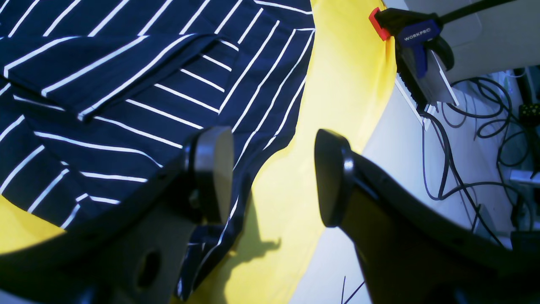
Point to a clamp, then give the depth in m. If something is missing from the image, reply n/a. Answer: <411, 38>, 0.407 meters
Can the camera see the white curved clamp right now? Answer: no
